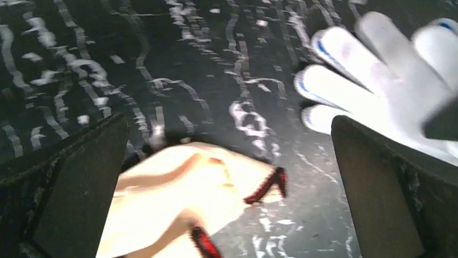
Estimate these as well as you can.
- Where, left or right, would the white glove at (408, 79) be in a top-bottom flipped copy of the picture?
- Right.
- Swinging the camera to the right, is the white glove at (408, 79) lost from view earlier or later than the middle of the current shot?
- Later.
